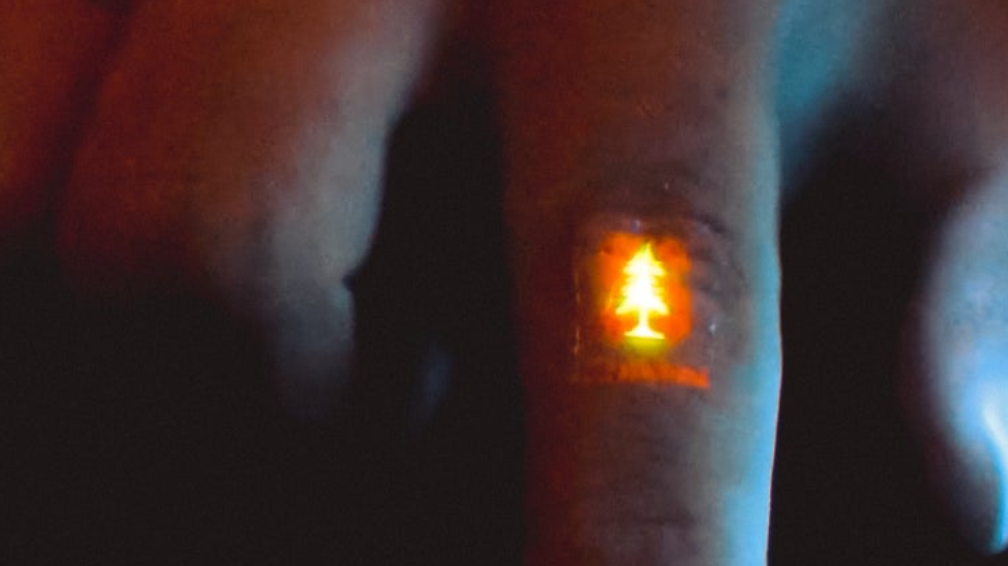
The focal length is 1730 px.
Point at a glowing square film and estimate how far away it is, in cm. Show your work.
Position in the image: (638, 311)
Edges: (614, 223), (656, 384)
Size in pixels = √((656 − 614)² + (384 − 223)²) = 166 px
Physical size ≈ 1.2 cm
Distance from the camera = focal length × physical size / size in pixels = 1730 × 1.2 / 166 = 12.5 cm
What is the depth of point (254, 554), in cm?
11.8
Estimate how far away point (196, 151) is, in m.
0.121
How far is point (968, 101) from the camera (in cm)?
13.0
